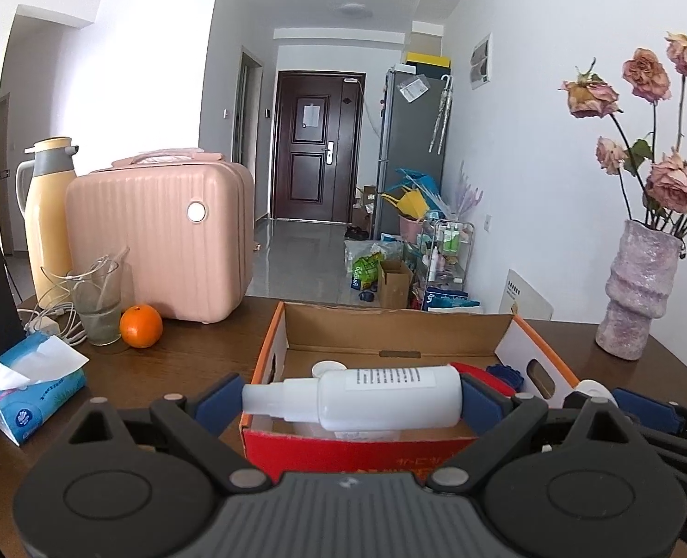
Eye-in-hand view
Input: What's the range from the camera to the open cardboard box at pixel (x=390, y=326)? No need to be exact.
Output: about 45 centimetres
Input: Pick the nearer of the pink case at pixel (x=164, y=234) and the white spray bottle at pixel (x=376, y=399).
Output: the white spray bottle
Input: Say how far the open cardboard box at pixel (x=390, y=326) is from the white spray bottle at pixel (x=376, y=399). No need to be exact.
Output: about 34 centimetres
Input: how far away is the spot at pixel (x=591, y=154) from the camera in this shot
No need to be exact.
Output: about 87 centimetres
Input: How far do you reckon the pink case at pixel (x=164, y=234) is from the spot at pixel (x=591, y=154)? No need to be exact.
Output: about 120 centimetres
